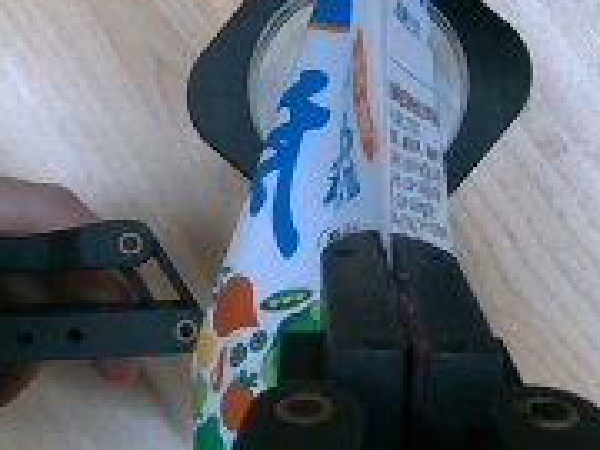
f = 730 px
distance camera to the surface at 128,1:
0.279 m
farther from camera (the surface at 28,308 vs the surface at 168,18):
The surface at 168,18
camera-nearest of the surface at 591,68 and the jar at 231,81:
The jar at 231,81
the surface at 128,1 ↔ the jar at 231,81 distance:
0.108 m
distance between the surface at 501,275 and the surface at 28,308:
0.166 m
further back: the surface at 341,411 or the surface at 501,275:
The surface at 501,275
